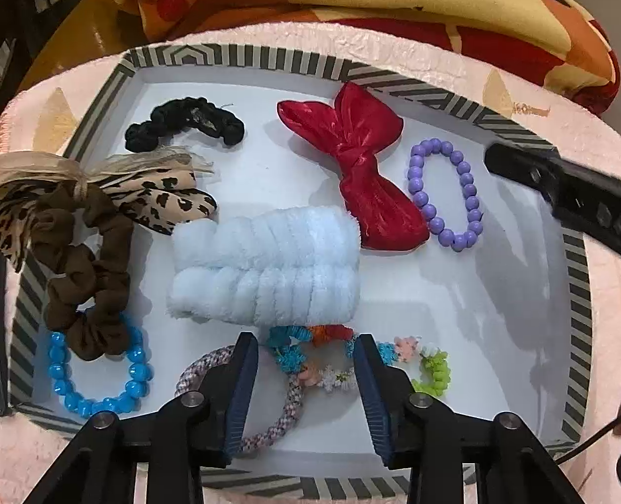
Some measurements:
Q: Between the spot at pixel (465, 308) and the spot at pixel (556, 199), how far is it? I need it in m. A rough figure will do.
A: 0.08 metres
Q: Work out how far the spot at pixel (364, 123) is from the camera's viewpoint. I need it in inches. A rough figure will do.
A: 7 inches
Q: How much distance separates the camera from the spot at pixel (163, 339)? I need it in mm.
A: 133 millimetres
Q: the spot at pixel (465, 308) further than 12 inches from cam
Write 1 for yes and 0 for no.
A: 0
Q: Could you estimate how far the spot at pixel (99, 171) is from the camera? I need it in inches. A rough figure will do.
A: 5 inches
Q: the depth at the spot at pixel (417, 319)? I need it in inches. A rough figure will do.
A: 6 inches
